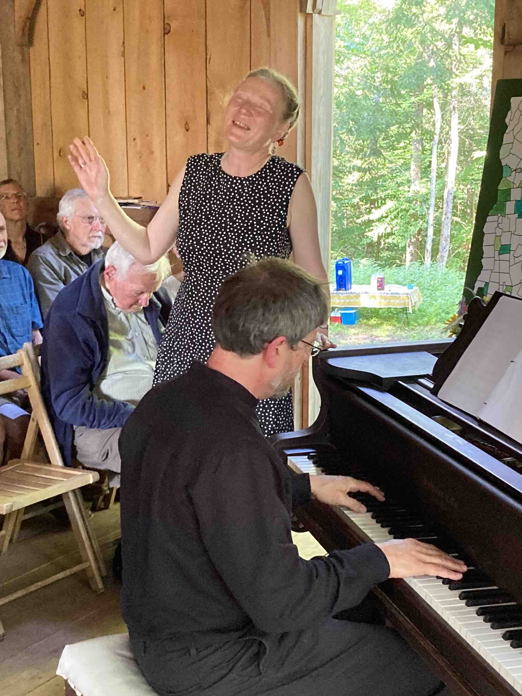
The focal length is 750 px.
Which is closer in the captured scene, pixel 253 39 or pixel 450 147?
pixel 253 39

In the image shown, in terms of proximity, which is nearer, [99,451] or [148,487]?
[148,487]

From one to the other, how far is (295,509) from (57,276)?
94.3 inches

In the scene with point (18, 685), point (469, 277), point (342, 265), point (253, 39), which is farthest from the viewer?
point (342, 265)

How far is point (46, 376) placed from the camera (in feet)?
8.91

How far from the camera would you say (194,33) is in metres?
3.37

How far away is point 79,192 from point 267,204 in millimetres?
1899

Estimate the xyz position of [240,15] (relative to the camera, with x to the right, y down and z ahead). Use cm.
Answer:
(-9, -141, 319)

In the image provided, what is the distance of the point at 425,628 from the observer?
119 centimetres

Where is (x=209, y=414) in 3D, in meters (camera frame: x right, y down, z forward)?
(-0.08, 0.11, 1.22)

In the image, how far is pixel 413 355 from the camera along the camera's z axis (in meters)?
1.93

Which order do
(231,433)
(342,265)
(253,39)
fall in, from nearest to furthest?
(231,433)
(253,39)
(342,265)

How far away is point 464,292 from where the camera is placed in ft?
8.41

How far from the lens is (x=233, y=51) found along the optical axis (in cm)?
326

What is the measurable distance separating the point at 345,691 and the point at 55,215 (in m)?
3.31

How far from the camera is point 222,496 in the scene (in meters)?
1.16

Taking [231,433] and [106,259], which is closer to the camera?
[231,433]

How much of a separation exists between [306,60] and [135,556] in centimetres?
237

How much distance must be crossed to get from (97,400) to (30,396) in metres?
0.24

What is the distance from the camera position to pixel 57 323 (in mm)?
2623

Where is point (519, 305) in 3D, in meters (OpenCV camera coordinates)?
(0.51, -0.08, 1.49)

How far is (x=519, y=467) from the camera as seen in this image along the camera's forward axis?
1369mm

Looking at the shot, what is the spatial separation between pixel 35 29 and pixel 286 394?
2852mm
